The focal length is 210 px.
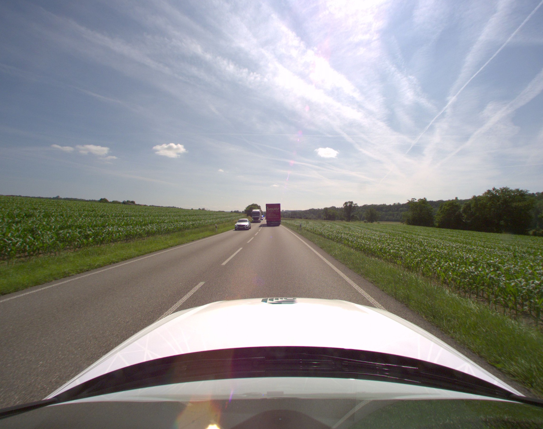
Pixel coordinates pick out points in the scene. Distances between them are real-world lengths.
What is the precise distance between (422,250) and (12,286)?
55.3ft

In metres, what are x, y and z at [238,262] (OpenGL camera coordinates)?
(-1.16, -1.64, -7.46)

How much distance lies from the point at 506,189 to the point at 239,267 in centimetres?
10554

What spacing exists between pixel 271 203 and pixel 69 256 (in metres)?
29.5

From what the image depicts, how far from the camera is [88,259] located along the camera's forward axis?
26.5 feet

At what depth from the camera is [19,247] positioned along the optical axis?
7886 mm

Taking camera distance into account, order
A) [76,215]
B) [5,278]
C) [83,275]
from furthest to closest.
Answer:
[76,215]
[83,275]
[5,278]

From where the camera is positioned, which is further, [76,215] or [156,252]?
[76,215]

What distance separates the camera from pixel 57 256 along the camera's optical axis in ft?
27.6

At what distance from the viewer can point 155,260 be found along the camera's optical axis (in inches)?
317

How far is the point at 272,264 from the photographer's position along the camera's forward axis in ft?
22.4

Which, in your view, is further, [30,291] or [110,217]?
[110,217]

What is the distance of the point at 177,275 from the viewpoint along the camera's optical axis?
233 inches

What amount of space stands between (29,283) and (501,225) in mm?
110821

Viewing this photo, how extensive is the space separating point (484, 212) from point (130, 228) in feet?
339

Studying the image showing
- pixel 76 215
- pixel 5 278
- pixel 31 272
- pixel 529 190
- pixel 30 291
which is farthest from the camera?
pixel 529 190

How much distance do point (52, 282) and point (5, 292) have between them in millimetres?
864

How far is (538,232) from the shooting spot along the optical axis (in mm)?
61543

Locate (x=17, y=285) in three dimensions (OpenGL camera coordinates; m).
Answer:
(-5.79, -1.60, -5.00)

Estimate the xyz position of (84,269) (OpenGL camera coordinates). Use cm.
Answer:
(-563, -165, -657)

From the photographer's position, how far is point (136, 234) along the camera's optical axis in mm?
14666

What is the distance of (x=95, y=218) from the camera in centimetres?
2039

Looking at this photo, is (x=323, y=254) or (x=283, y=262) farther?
(x=323, y=254)
